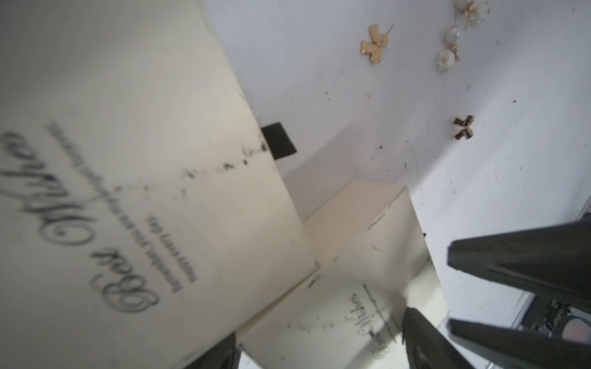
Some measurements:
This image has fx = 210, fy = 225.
Prompt: Work out how far the spot at pixel 408,69 is from the camera's viewpoint. (in cm) No need to be exact. Say it as you would aloud.
Response: twelve centimetres

Prompt: How much farther from the camera is the spot at pixel 481,45 than the spot at pixel 351,88 in cm? No need to be exact. Say it as you would aloud.
Response: four centimetres

Prompt: What distance is there between the spot at pixel 420,246 and the spot at pixel 314,188 in cm? No need to be exact. Say it as you would aloud.
Response: five centimetres

Prompt: The spot at pixel 320,67 to the spot at pixel 351,88, how far in cm? No need to be exact. Say it as you would aloud.
Response: two centimetres

Prompt: Which is nearest the camera out of the spot at pixel 467,193 and the spot at pixel 320,67?
Response: the spot at pixel 320,67

Prompt: Please give distance of the spot at pixel 467,193 from the spot at pixel 481,45. (in cm) No need to be exact. Say it as you would aloud.
Response: ten centimetres

Prompt: Estimate the camera's range to the spot at pixel 420,246. (in cm) No need to be exact. Say it as you would aloud.
Response: nine centimetres

Prompt: Let me know the depth of the spot at pixel 314,188. (in cm) No need to be exact. Say it as you would aloud.
Response: eleven centimetres

